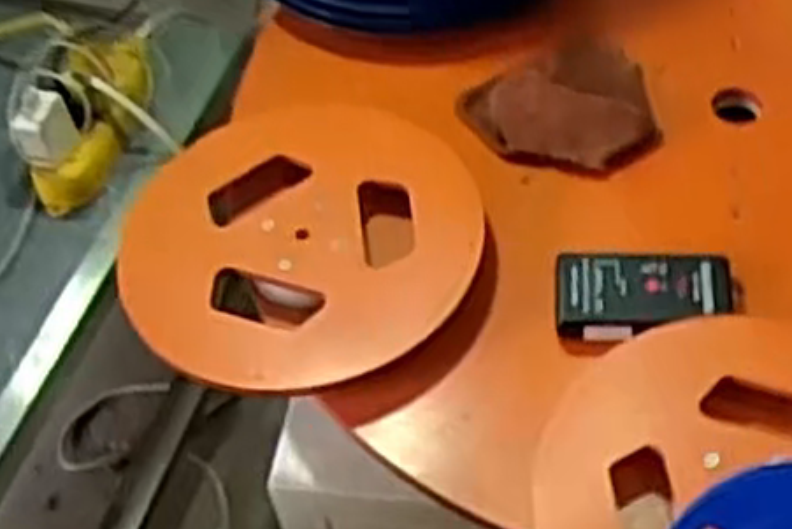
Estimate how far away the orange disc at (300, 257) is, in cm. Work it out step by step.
Edges: (117, 248), (483, 248)
True span ≈ 28.0 cm
Apparent span = 483 - 117 = 366 px
Focal length ≈ 1320 px
Depth = focal length × true span / apparent span = 1320 × 28.0 / 366 = 101.0 cm
